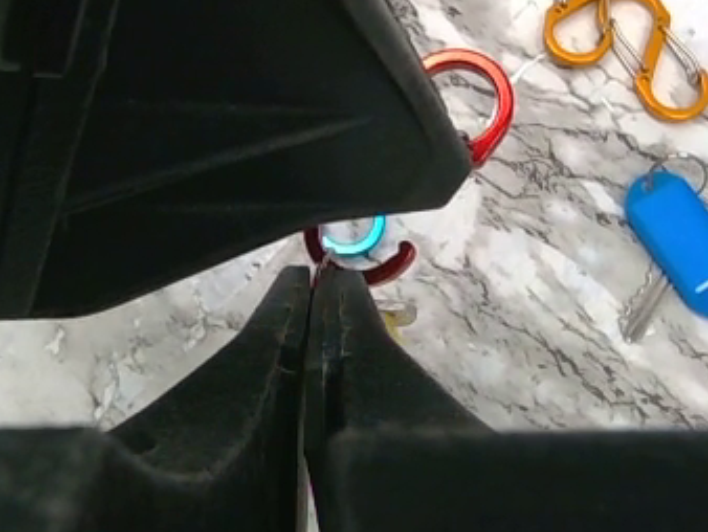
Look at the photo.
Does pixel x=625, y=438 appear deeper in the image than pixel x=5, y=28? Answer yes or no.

no

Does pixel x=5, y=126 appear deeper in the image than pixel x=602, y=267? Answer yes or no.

no

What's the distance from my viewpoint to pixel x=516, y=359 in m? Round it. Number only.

0.24

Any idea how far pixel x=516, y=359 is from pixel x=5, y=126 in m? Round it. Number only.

0.19

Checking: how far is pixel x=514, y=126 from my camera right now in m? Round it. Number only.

0.26

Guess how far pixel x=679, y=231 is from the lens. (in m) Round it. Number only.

0.24

